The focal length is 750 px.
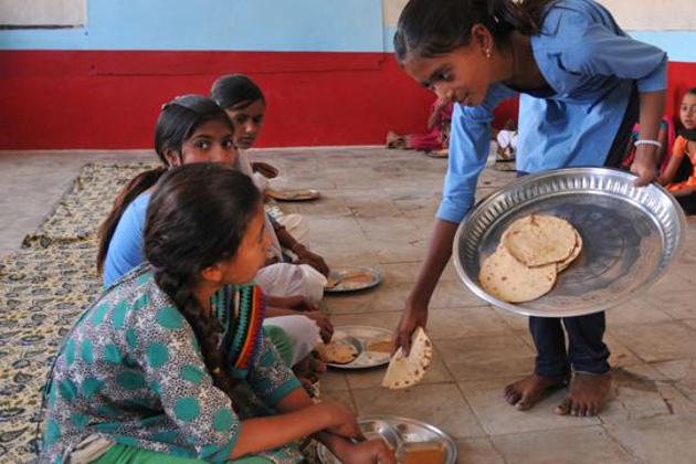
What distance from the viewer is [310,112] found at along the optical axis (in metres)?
7.07

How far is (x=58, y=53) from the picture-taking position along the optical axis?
263 inches

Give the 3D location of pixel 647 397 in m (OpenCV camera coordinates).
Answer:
(0.89, 0.49, 2.25)

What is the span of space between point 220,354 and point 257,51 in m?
5.67

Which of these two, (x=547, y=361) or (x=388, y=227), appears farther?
(x=388, y=227)

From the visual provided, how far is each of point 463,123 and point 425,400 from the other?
87 centimetres

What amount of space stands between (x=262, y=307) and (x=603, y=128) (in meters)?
0.93

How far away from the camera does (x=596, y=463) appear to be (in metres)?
1.91

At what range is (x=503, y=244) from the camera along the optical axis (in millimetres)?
1746

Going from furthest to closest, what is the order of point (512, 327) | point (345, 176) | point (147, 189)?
1. point (345, 176)
2. point (512, 327)
3. point (147, 189)

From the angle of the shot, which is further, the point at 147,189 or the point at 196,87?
the point at 196,87

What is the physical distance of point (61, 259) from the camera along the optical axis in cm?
362

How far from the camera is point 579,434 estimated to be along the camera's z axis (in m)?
2.04

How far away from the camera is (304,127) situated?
711cm

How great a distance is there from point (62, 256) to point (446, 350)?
80.1 inches

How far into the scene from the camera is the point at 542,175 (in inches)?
71.8

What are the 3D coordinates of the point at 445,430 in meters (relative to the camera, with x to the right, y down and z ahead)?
(0.27, 0.55, 2.10)

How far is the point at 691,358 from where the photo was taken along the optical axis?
249 cm

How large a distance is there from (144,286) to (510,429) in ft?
3.87

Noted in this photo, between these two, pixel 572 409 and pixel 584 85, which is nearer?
pixel 584 85

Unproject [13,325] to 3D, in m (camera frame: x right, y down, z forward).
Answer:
(-1.24, 0.35, 2.79)

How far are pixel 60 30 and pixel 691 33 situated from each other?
201 inches

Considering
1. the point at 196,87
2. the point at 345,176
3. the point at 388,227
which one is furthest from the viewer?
the point at 196,87
